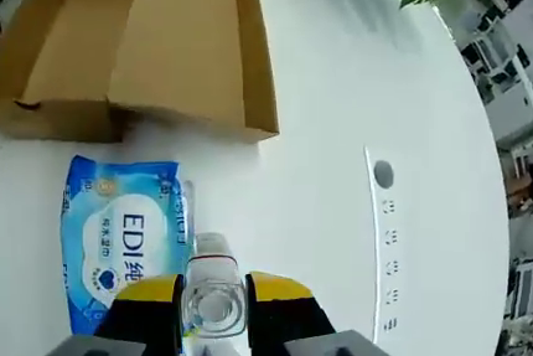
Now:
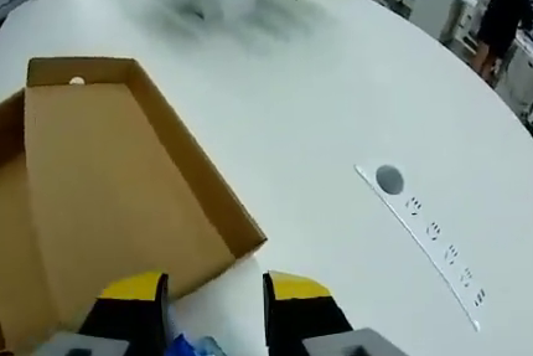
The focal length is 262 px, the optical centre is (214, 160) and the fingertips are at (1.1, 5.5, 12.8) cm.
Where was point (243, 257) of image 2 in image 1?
[254, 135]
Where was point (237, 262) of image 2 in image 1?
[243, 142]
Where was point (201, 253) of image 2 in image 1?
[225, 112]
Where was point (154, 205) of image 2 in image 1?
[214, 68]
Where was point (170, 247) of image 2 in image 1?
[207, 98]
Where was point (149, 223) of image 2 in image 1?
[205, 76]
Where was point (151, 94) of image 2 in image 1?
[253, 1]
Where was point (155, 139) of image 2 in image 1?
[236, 32]
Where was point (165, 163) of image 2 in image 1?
[234, 50]
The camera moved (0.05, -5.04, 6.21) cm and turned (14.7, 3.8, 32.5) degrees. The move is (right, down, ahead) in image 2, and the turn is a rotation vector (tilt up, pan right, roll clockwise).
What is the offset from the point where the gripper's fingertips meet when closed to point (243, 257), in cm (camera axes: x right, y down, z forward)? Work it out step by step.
Same point in image 1: (254, 135)
Lens distortion: too large to triangulate
Estimated depth ≈ 19.7 cm
Right of the camera ≈ 2.3 cm
Down from the camera ≈ 7.7 cm
Offset = (right, down, depth) - fingertips = (2.3, 7.7, 19.7) - (1.1, 5.5, 12.8) = (1.2, 2.2, 6.9) cm
Between the fingers? no
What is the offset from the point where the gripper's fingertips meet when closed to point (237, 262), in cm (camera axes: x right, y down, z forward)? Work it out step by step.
Same point in image 1: (243, 142)
Lens distortion: too large to triangulate
Estimated depth ≈ 19.7 cm
Right of the camera ≈ 1.8 cm
Down from the camera ≈ 8.1 cm
Offset = (right, down, depth) - fingertips = (1.8, 8.1, 19.7) - (1.1, 5.5, 12.8) = (0.7, 2.6, 6.9) cm
Between the fingers? no
